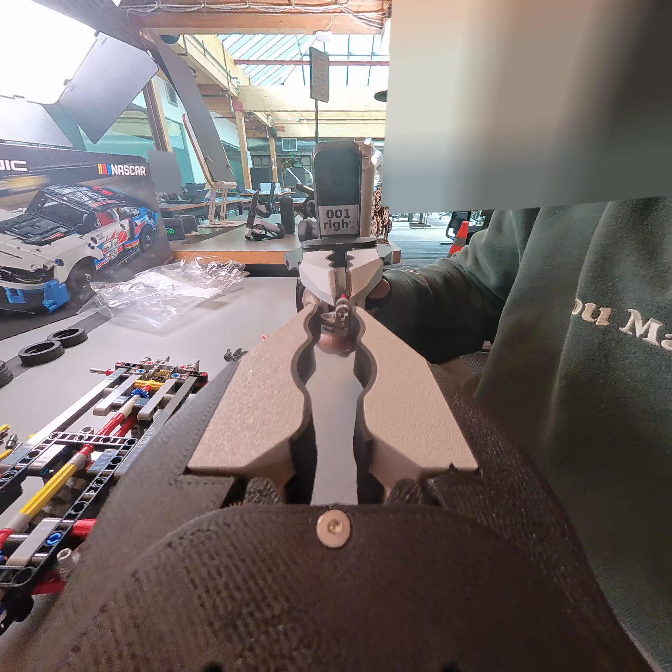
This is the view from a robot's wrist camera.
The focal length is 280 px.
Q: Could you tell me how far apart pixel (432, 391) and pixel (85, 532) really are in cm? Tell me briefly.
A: Estimated: 19.1cm.
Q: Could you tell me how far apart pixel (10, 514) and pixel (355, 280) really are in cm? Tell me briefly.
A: Estimated: 29.5cm.
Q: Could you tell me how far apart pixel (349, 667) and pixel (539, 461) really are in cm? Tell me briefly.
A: Estimated: 23.0cm.
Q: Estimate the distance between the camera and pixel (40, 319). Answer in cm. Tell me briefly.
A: Depth: 46.7cm.
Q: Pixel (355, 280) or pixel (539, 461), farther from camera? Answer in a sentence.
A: Pixel (539, 461) is more distant.
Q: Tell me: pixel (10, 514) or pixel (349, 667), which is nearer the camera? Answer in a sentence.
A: It looks like pixel (349, 667) is nearer.
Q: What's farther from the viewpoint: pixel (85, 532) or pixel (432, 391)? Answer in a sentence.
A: My answer is pixel (85, 532).
